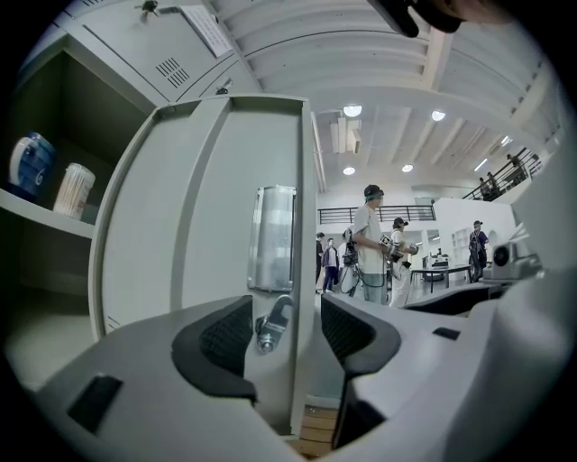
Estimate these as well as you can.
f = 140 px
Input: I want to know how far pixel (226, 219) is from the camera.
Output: 114 mm
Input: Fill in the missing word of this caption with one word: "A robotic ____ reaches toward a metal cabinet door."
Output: gripper
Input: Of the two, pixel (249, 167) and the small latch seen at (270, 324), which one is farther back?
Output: pixel (249, 167)
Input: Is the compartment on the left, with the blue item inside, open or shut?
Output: The compartment is open.
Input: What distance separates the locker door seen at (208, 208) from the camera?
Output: 115 mm
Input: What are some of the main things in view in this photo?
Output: A grey metal locker, a blue container and a white container, a gripper, several people, railings and ceiling lights are in view.
